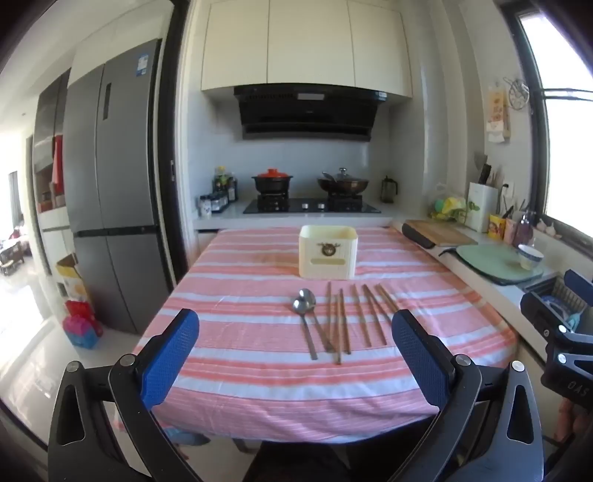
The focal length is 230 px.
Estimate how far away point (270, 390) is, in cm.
30.3
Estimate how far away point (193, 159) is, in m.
1.05
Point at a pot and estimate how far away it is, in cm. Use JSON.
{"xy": [343, 183], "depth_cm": 121.0}
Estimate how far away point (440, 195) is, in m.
1.08
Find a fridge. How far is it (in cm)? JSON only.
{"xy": [110, 190], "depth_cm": 92.3}
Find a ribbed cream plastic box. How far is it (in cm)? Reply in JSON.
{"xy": [326, 248], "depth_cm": 60.8}
